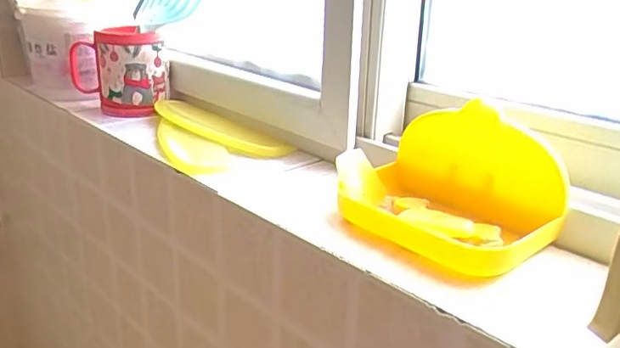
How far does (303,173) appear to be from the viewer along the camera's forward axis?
51.5 cm

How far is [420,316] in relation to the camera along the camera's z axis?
317mm

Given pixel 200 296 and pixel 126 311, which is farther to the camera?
pixel 126 311

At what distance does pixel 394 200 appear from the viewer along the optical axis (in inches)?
16.73

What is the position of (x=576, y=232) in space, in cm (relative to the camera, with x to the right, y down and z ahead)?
(18.1, 4.0, 38.2)

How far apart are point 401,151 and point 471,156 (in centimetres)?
5.8

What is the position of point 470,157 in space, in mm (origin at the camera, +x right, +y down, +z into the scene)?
(117, -12, 408)

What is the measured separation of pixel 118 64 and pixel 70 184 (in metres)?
0.18

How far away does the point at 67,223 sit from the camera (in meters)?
0.78

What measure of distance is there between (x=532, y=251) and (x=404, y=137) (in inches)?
5.32

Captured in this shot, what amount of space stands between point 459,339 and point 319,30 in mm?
525

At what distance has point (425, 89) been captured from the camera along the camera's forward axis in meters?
0.52

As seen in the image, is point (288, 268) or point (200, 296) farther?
point (200, 296)

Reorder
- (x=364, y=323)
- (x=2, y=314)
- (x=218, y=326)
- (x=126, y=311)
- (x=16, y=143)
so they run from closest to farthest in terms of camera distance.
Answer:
1. (x=364, y=323)
2. (x=218, y=326)
3. (x=126, y=311)
4. (x=16, y=143)
5. (x=2, y=314)

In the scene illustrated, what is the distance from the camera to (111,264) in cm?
65.8

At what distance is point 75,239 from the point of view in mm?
756

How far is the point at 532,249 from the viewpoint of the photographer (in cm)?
35.6

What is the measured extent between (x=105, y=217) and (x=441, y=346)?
1.533 feet

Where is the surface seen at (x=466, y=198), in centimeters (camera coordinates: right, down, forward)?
(11.4, 1.8, 40.7)

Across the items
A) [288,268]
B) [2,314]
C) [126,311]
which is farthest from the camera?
[2,314]

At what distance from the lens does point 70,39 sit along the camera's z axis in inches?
26.44

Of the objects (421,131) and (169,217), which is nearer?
(421,131)

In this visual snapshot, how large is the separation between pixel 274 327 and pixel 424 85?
0.25 m
